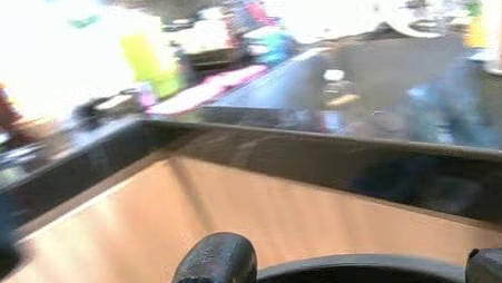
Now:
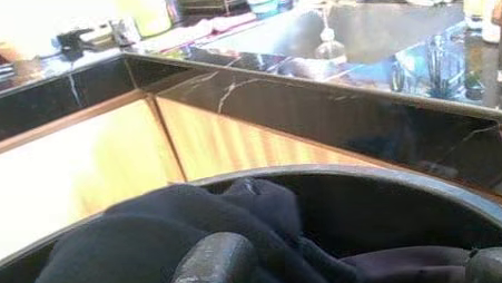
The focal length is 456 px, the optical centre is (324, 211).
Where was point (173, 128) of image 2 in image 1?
[195, 184]
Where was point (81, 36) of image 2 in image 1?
[100, 105]
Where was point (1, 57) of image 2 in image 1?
[31, 135]
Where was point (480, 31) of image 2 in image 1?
[484, 63]
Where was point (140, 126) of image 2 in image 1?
[165, 185]
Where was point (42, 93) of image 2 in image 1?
[67, 167]
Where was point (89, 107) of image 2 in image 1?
[112, 175]
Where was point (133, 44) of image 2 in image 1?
[149, 108]
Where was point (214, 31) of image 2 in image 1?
[224, 88]
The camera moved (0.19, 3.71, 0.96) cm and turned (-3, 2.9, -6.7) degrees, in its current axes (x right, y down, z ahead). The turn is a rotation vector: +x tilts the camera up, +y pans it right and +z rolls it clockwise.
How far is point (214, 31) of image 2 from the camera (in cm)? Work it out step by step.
In image 1: (224, 88)
Lens distortion: small
Without the rotation = (224, 88) rotated by (3, -2.9, 6.7) degrees = (215, 48)
Disparity in y = 48 - 31 = 17 px
Pixels from centre = 48 - 211 = -163 px
Depth = (focal length * move down - pixels from centre * move ahead) / disparity = (456 * 3.71 - (-163) * 0.96) / 17 = (1691.76 - (-156.48)) / 17 = 1848.24 / 17 = 108.7 cm
